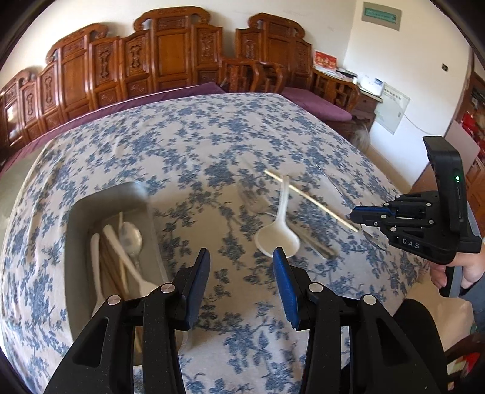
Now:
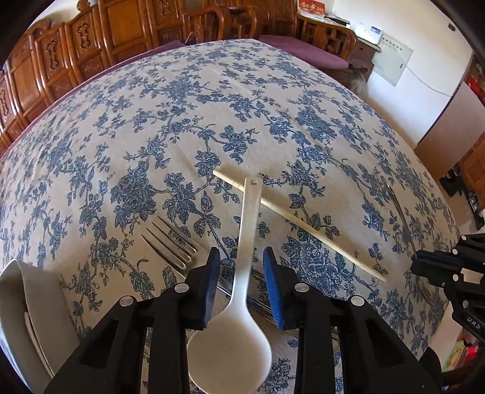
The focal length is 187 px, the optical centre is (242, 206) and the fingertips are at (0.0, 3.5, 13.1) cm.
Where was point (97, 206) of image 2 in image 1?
[193, 176]
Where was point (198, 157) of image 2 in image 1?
[255, 164]
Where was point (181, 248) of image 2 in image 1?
[250, 198]
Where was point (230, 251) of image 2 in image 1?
[274, 202]
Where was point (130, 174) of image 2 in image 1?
[216, 165]
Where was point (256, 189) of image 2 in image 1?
[286, 180]
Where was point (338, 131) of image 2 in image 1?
[330, 161]
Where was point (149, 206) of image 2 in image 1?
[230, 180]
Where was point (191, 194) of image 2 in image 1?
[253, 178]
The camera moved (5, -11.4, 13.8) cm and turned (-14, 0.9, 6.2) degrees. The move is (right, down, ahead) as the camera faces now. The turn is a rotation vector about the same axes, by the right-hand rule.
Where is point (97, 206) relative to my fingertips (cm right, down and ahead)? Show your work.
In image 1: (193, 176)
Lens distortion: too large to triangulate
Depth ≈ 14.6 cm
Right of the camera ≈ -14.6 cm
Down from the camera ≈ 0.1 cm
From the fingertips = (right, down, depth) - fingertips = (-14.6, 0.1, 14.6) - (0.0, 3.5, 13.1) = (-14.6, -3.4, 1.5) cm
Would closing now pinch that exact spot? no
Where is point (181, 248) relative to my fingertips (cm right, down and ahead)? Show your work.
In image 1: (250, 198)
Lens distortion: small
With the camera's turn undone = (250, 198) rotated by (14, -0.9, -6.2) degrees = (244, 150)
Parallax in y = 150 - 248 = -98 px
Pixels from centre = 150 - 206 = -56 px
Depth = (focal length * move down - pixels from centre * move ahead) / parallax = (187 * (-11.4) - (-56) * 13.8) / (-98) = (-2131.8 - (-772.8)) / (-98) = -1359 / (-98) = 13.9 cm
Right of the camera ≈ -4.8 cm
Down from the camera ≈ 3.3 cm
From the fingertips = (right, down, depth) - fingertips = (-4.8, 3.3, 13.9) - (0.0, 3.5, 13.1) = (-4.8, -0.2, 0.8) cm
Would closing now pinch that exact spot? maybe
